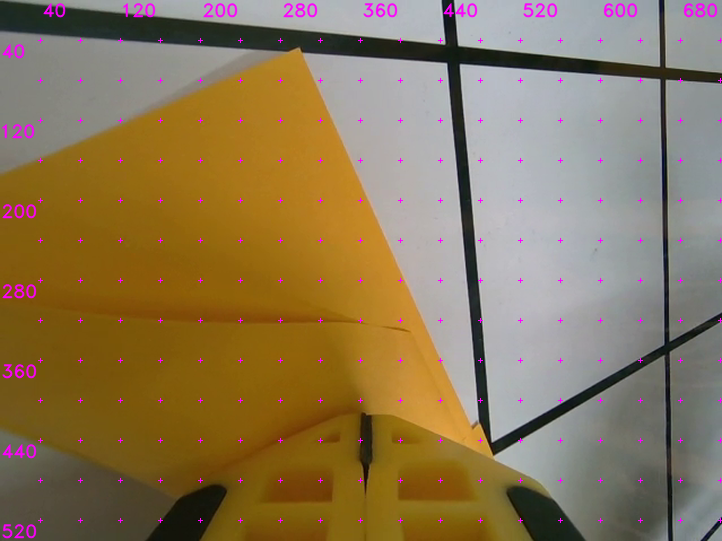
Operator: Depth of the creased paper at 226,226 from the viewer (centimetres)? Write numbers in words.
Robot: Eight centimetres
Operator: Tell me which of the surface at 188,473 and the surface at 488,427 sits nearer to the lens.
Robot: The surface at 188,473
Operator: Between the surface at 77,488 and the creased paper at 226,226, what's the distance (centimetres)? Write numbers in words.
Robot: Five centimetres
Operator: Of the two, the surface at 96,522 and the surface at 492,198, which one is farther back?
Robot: The surface at 492,198
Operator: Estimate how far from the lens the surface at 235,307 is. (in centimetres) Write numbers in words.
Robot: Eight centimetres
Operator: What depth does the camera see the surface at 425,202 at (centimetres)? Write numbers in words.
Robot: Ten centimetres
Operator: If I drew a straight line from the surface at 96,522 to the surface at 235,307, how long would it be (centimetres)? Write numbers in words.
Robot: Four centimetres
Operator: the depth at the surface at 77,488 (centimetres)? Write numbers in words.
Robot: Seven centimetres
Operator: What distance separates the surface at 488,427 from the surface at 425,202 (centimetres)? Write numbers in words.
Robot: Six centimetres
